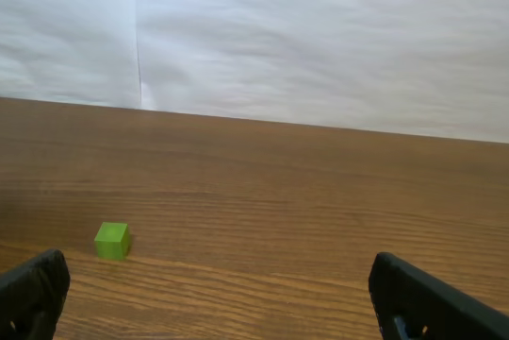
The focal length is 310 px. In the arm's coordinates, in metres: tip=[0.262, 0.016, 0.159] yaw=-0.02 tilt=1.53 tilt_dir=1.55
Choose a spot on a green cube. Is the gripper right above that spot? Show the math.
Green cube: pixel (112, 239)
Where the gripper would land: below the image
Error right in the image ≈ -0.100 m
Error up in the image ≈ 0.160 m
Image right, in the arm's axes = (cos(yaw), sin(yaw)) = (cos(-0.02), sin(-0.02)) = (1.000, -0.020)
Image up, in the arm's axes = (-sin(yaw), cos(yaw)) = (0.020, 1.000)
Move = error right × image right + error up × image up = -0.100 × (1.000, -0.020) + 0.160 × (0.020, 1.000) = (-0.097, 0.162) m
New position = tip + move = (0.262, 0.016) + (-0.097, 0.162) = (0.165, 0.178) m
Length of the move = √((-0.097)² + 0.162²) = 0.189 m
Lined up (within 0.02 m)? 0.189 ≥ 0.02, so no
